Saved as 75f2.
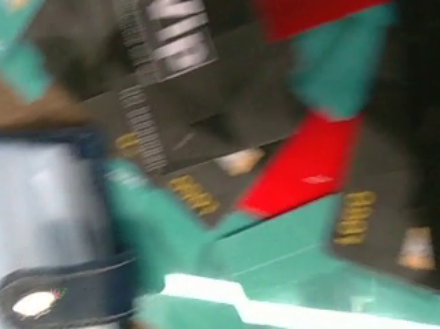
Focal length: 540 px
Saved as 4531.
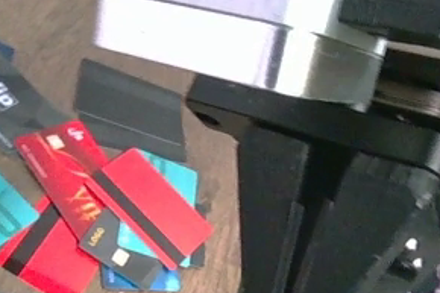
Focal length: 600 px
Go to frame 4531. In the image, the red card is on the left.
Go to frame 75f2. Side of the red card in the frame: right.
